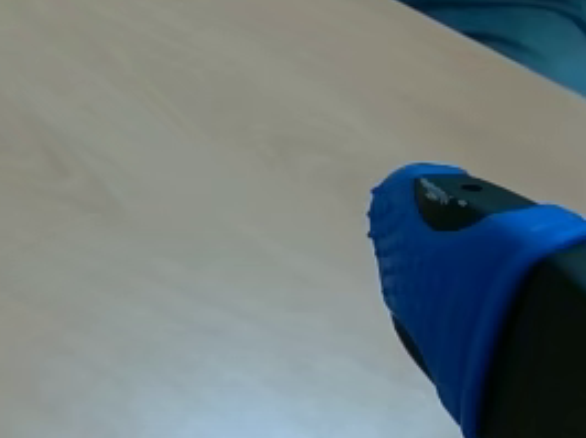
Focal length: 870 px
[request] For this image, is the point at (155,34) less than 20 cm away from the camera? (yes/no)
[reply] No.
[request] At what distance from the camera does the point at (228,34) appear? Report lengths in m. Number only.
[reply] 0.575
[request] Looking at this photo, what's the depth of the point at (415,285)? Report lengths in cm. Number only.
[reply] 11.7
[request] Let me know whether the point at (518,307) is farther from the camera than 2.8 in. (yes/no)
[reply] Yes.
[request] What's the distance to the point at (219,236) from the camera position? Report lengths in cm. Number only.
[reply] 47.4
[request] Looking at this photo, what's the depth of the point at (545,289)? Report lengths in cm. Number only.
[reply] 9.5
